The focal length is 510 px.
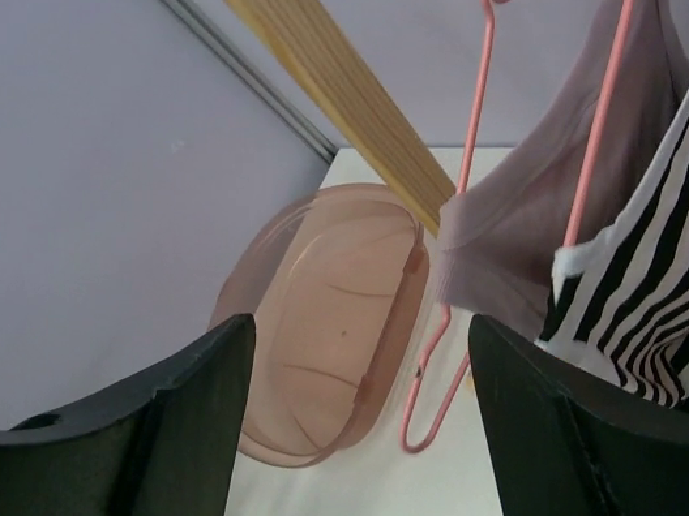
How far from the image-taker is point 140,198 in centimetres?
84.4

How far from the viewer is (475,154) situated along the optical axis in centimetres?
84.5

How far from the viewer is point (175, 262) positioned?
0.907 metres

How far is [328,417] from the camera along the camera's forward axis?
2.472ft

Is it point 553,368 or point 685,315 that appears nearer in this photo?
point 553,368

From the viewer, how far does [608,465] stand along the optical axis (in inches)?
2.47

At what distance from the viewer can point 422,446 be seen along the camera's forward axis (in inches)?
25.25

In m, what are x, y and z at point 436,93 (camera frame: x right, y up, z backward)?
(0.140, 0.250, -0.767)

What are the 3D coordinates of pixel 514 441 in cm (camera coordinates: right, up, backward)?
(3.5, -3.8, -10.3)

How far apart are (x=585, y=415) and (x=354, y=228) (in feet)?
2.651

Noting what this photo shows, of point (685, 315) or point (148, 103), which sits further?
point (148, 103)

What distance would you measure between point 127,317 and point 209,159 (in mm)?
305

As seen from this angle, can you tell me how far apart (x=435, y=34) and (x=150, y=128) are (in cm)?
47.5

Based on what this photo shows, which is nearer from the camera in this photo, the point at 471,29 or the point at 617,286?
the point at 617,286

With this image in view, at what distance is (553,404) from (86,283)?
84.5 centimetres

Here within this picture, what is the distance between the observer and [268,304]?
0.926 m

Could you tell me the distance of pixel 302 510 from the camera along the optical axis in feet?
2.334
